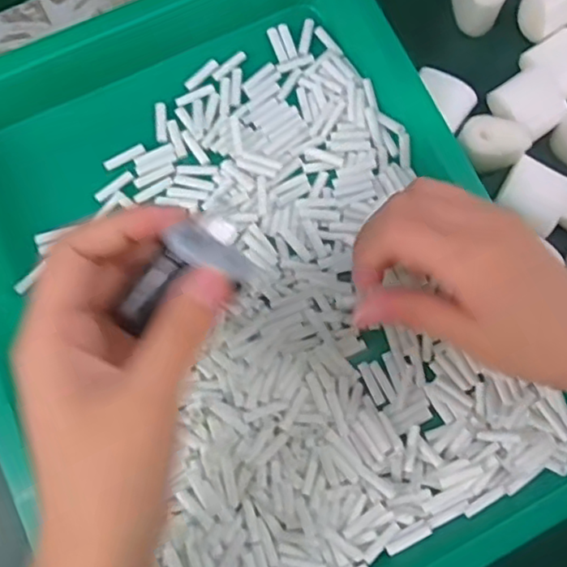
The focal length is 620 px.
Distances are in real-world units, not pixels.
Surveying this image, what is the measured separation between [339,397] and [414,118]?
0.500 ft

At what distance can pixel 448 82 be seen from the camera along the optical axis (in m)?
0.34

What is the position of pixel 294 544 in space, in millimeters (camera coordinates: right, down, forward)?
(7, 123, 308)

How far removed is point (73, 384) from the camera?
0.22m

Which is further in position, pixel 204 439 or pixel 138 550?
pixel 204 439

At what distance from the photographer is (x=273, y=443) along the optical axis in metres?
0.31

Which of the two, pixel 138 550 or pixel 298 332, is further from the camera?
pixel 298 332

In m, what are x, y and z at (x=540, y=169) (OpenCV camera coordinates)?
(0.144, -0.064, 0.329)

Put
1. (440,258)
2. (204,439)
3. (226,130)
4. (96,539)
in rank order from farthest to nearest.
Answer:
1. (226,130)
2. (204,439)
3. (440,258)
4. (96,539)

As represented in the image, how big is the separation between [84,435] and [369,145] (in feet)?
0.69

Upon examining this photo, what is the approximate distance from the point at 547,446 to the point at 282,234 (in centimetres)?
17.1

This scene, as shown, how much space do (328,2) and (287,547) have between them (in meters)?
0.29

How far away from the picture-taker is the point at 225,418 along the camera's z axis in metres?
0.32

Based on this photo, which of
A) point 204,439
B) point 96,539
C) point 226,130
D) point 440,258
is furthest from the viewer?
point 226,130

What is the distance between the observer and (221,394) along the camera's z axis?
31.9 cm

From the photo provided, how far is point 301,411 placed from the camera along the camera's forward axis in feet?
1.04

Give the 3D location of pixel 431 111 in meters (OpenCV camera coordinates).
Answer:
(0.080, -0.093, 0.322)

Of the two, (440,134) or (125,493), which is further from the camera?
(440,134)

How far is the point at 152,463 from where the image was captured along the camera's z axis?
21.7cm

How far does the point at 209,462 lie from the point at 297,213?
13.2 centimetres

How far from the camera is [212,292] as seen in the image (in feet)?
0.70

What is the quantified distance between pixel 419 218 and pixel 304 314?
9.4cm

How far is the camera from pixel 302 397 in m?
0.32
